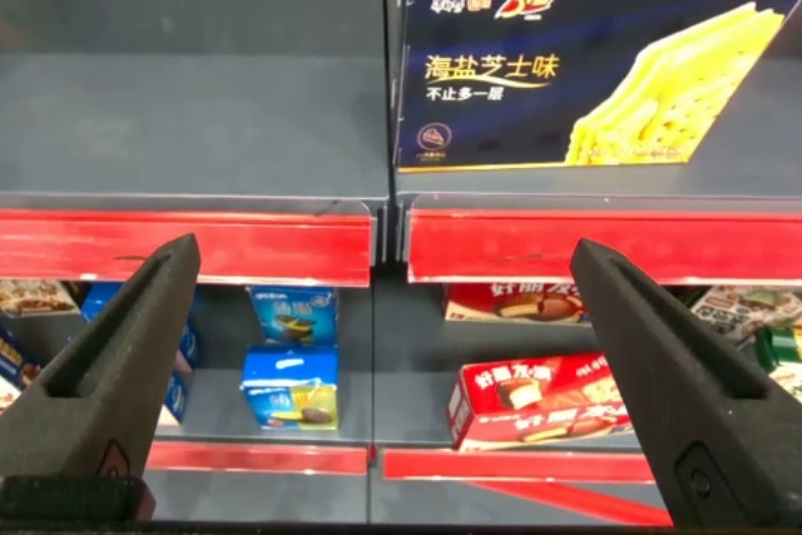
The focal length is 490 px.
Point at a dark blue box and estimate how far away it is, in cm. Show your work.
Pixel: (579, 82)
Edge pixels: (403, 85), (738, 85)
Apparent span = 738 − 403 = 335 px
Physical span ≈ 15.8 cm
Depth = focal length × physical span ÷ apparent span = 490 × 15.8 ÷ 335 = 23.1 cm
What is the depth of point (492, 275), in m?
0.292
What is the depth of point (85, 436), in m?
0.070
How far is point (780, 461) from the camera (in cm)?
6.7
